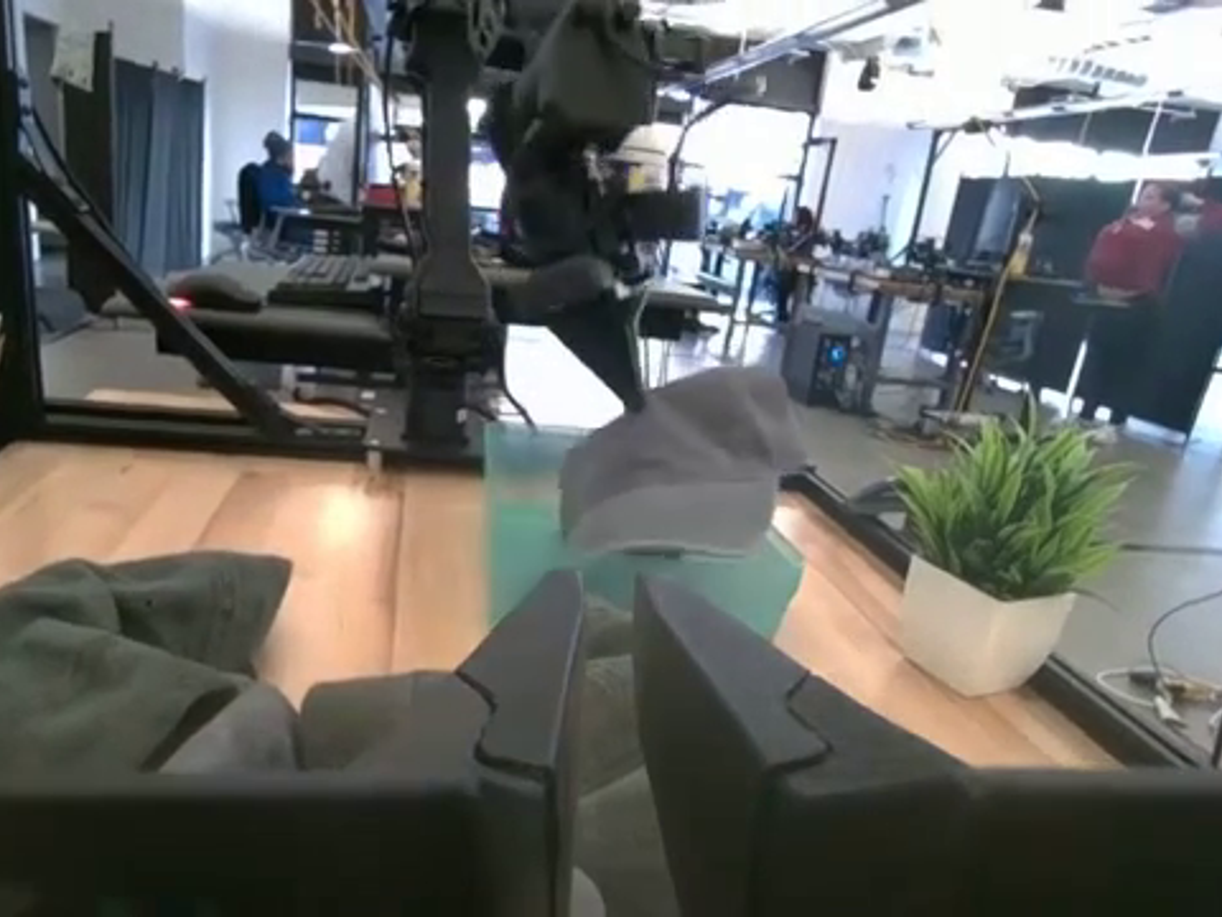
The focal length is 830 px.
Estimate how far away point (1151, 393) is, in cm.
441.7
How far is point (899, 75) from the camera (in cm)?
468.2
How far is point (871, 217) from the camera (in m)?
4.876
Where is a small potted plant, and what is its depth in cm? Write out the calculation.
Location: (1009, 510)
Edge pixels: (1013, 426), (1013, 686)
Apparent span = 686 - 426 = 260 px
Physical span: about 15.4 cm
Depth = focal length * physical span / apparent span = 830 * 15.4 / 260 = 49.2 cm
